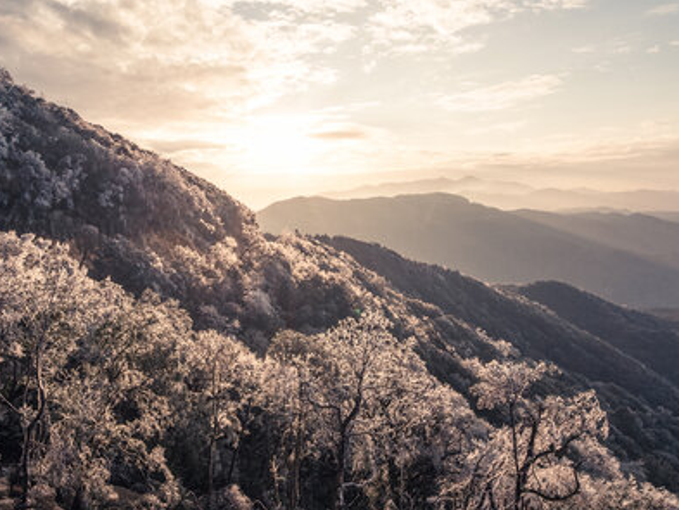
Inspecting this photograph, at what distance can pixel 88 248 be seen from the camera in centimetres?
7874

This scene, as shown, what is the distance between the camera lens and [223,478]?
33.7m

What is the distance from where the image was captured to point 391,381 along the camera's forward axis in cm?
2737

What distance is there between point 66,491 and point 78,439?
288 cm

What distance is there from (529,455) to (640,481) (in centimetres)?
6848

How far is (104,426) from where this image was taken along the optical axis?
77.5ft

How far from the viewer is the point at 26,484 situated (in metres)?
19.2

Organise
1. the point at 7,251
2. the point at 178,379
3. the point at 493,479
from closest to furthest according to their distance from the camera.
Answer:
the point at 493,479
the point at 178,379
the point at 7,251

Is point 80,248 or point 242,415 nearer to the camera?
point 242,415

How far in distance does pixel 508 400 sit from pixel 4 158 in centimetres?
8770

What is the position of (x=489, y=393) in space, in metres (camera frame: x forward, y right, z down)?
(23.55, 7.19, 6.62)

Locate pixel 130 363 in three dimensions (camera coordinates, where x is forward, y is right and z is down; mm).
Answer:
(30590, -12658, 6662)

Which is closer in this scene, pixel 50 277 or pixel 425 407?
pixel 50 277

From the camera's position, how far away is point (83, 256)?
2982 inches

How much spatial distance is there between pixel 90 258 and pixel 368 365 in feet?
213

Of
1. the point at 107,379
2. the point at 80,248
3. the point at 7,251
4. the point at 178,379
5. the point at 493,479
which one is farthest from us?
the point at 80,248

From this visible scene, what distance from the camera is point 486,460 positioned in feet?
85.7

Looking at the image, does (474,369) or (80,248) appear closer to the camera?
(474,369)

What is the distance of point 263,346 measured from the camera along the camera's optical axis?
72377 millimetres

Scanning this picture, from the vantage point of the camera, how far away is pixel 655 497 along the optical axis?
36.1m

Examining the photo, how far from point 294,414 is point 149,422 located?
7968 millimetres

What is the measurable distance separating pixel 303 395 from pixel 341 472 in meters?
5.50

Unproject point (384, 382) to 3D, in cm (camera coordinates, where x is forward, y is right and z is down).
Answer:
(2578, 236, 667)
